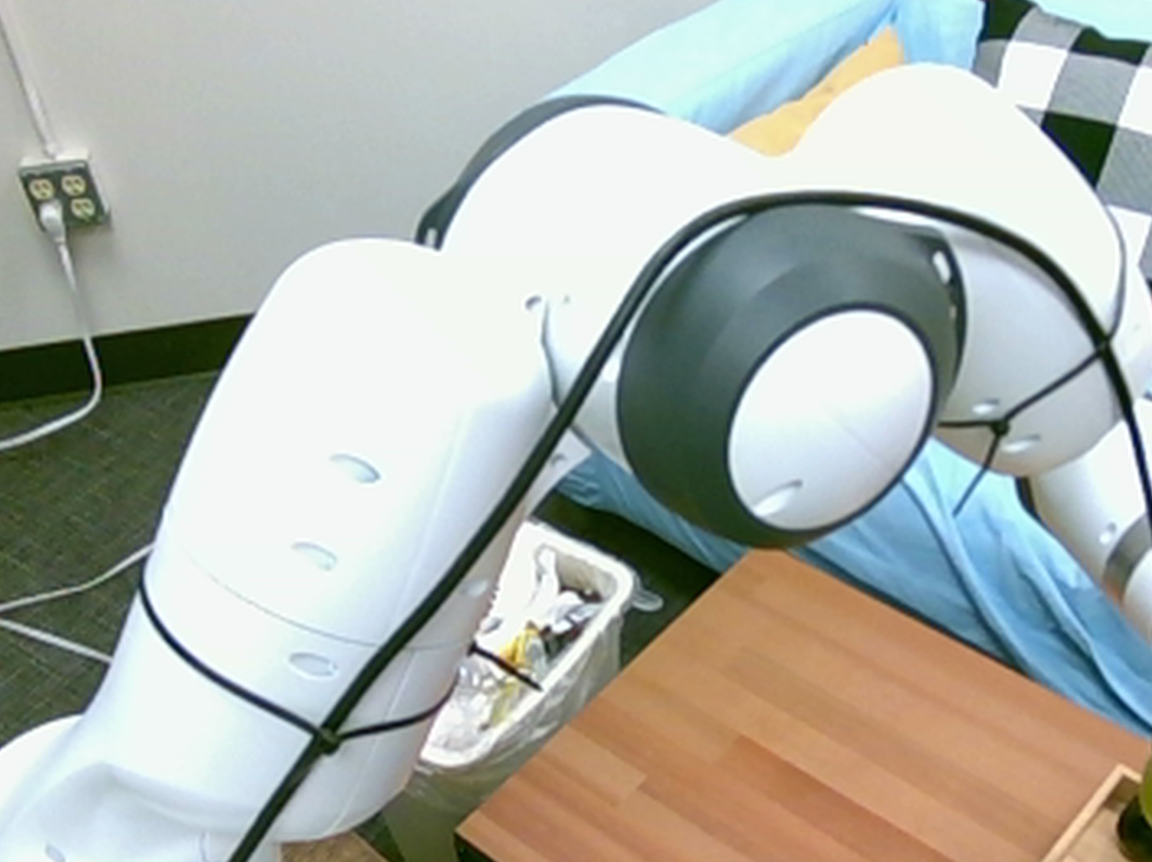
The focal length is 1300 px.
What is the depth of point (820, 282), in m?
0.367
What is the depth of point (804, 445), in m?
0.373
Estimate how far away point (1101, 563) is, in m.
0.709
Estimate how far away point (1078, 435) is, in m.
0.516
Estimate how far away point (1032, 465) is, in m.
0.532
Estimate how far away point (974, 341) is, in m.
0.463
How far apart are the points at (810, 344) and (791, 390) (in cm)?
1.4
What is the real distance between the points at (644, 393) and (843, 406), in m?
0.059
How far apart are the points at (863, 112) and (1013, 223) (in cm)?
7.1
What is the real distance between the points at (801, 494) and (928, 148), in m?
0.143
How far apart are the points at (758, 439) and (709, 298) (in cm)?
4.3
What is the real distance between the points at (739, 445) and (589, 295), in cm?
7.9
